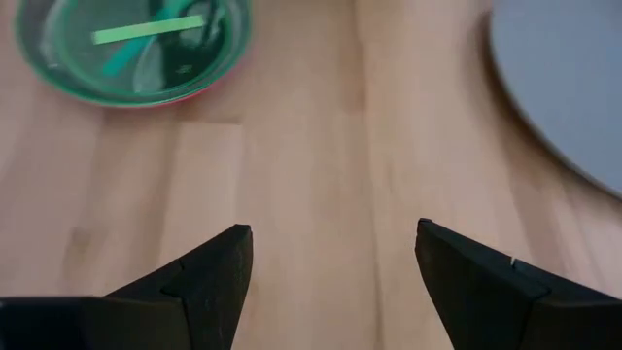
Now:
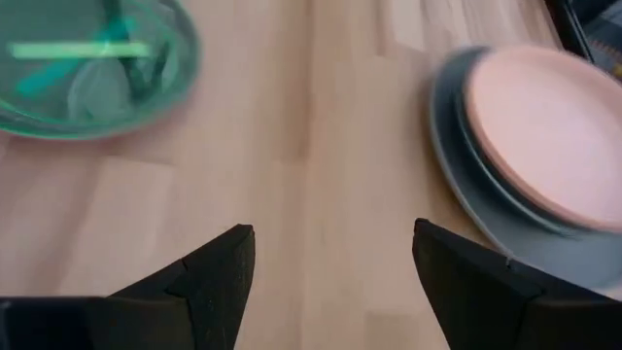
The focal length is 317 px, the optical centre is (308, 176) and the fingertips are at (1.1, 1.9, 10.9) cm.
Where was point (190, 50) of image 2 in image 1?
[241, 12]
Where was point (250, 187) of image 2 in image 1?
[314, 140]
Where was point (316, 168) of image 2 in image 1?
[377, 116]
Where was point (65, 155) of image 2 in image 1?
[148, 123]
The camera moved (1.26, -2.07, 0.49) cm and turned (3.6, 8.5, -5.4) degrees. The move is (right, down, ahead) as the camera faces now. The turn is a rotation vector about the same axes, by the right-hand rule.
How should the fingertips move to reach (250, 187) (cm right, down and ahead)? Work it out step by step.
Match in image 1: (314, 140)
Lens distortion: small
Corrected for the turn = (314, 140) rotated by (-3.6, -8.5, 5.4) degrees = (269, 158)
Disparity in y = 158 - 187 = -29 px
Pixels from centre = 158 - 176 = -18 px
Depth = (focal length × move down - pixels from centre × move ahead) / disparity = (317 × (-2.07) - (-18) × 0.49) / (-29) = (-656.19 - (-8.82)) / (-29) = -647.37 / (-29) = 22.3 cm
Right of the camera = (x - centre x) × depth / focal length = (250 - 308) × 22.3 / 317 = -4.1 cm
Down from the camera = (y - centre y) × depth / focal length = (187 - 176) × 22.3 / 317 = 0.8 cm
Offset = (right, down, depth) - fingertips = (-4.1, 0.8, 22.3) - (1.1, 1.9, 10.9) = (-5.2, -1.1, 11.4) cm
If I closed now, would that point be between the fingertips? no
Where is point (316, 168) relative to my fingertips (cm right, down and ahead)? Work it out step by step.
Match in image 1: (377, 116)
Lens distortion: small
Corrected for the turn = (377, 116) rotated by (-3.6, -8.5, 5.4) degrees = (333, 142)
Disparity in y = 142 - 168 = -26 px
Pixels from centre = 142 - 176 = -34 px
Depth = (focal length × move down - pixels from centre × move ahead) / disparity = (317 × (-2.07) - (-34) × 0.49) / (-26) = (-656.19 - (-16.66)) / (-26) = -639.53 / (-26) = 24.6 cm
Right of the camera = (x - centre x) × depth / focal length = (316 - 308) × 24.6 / 317 = 0.6 cm
Down from the camera = (y - centre y) × depth / focal length = (168 - 176) × 24.6 / 317 = -0.6 cm
Offset = (right, down, depth) - fingertips = (0.6, -0.6, 24.6) - (1.1, 1.9, 10.9) = (-0.5, -2.5, 13.7) cm
If I closed now, would that point be between the fingertips? no
